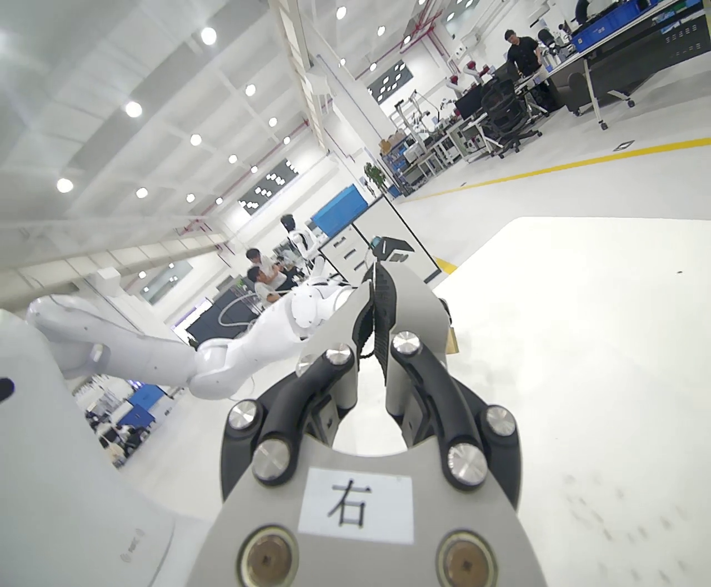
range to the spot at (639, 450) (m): 0.2
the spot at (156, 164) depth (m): 3.9
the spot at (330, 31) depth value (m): 4.1
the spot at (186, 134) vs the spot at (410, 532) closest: spot at (410, 532)
